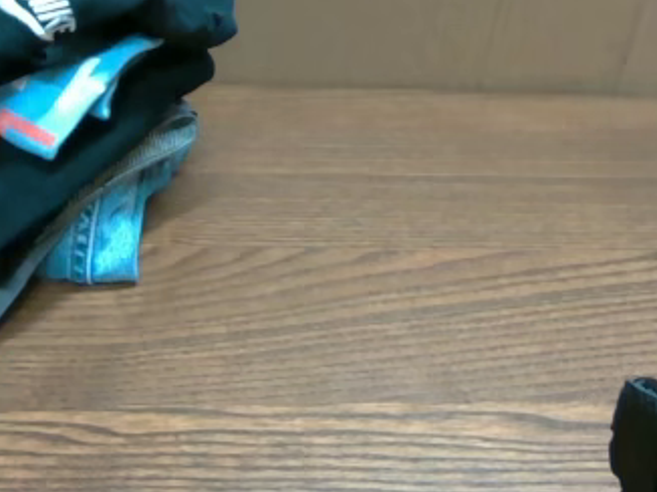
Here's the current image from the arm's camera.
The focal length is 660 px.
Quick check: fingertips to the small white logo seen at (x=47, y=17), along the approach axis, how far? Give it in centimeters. ~20cm
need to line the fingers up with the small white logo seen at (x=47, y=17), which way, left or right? Left
